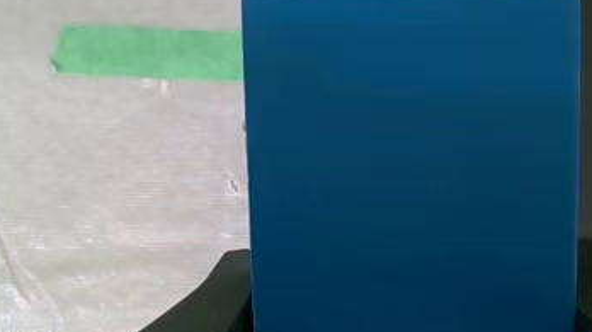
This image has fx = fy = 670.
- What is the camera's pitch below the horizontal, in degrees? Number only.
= 85
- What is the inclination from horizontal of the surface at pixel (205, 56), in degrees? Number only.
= 0
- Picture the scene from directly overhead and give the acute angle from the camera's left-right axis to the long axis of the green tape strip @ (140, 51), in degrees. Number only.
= 2
